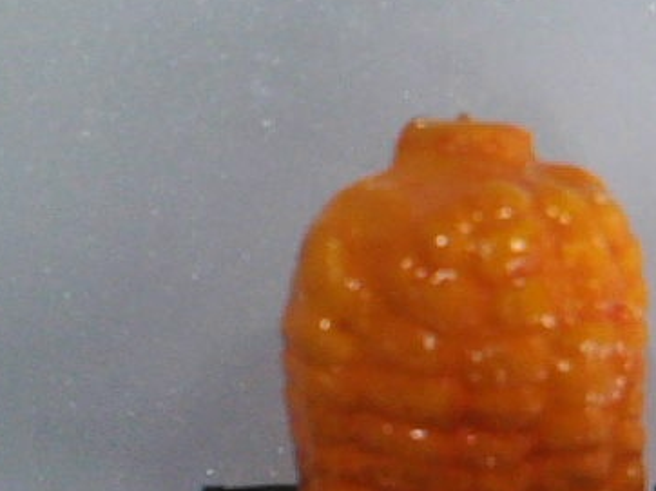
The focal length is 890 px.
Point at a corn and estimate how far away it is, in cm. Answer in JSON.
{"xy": [464, 316], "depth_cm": 9.3}
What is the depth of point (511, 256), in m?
0.094
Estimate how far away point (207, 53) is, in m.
0.138
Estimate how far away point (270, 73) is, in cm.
13.8
